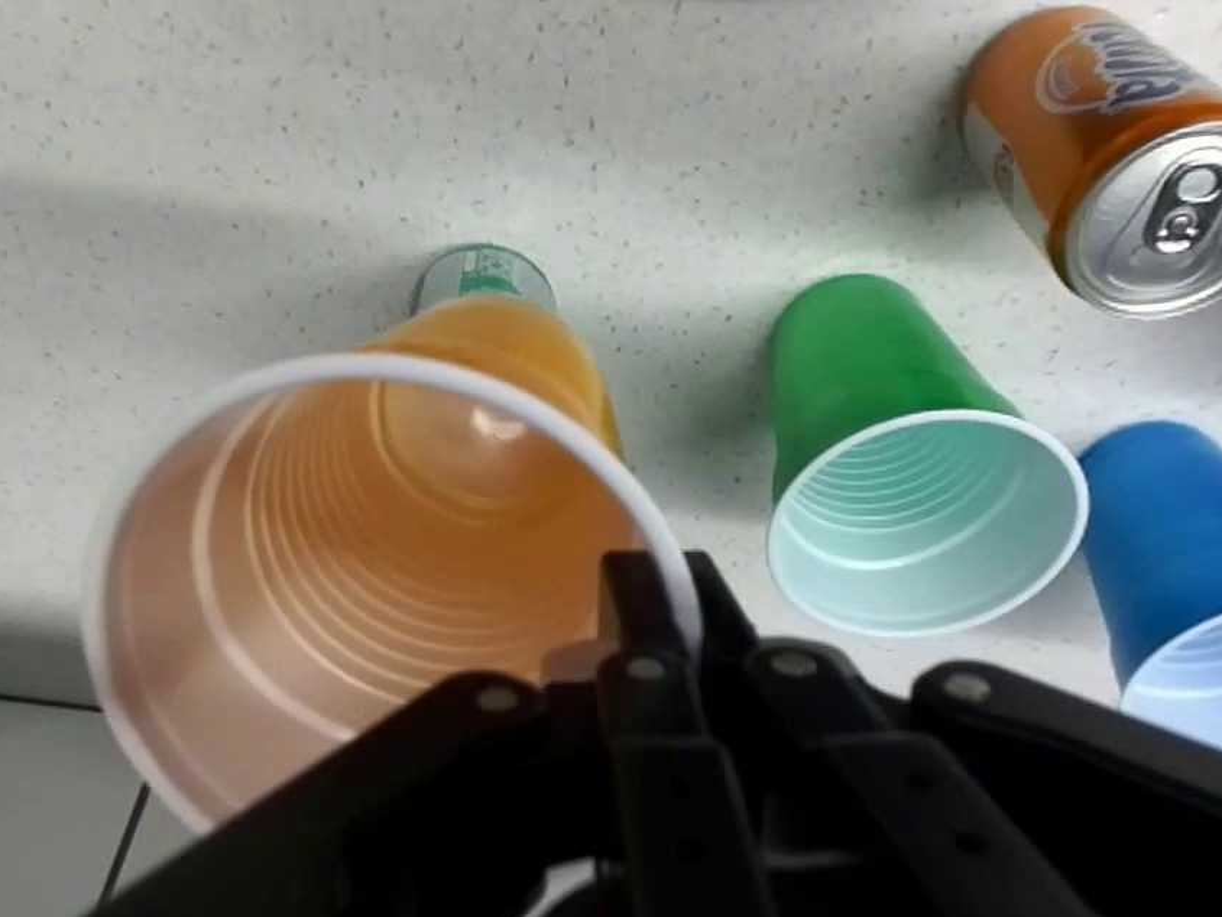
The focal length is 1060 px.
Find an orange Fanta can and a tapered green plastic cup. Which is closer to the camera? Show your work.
Orange Fanta can: at (1143, 171), depth ≈ 26.5 cm
Tapered green plastic cup: at (930, 493), depth ≈ 36.2 cm
Compare the depths: 26.5 < 36.2
Answer: orange Fanta can
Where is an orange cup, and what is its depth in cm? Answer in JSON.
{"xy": [352, 544], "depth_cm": 21.5}
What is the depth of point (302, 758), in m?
0.187
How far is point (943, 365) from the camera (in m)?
0.332
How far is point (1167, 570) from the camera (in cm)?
38.0
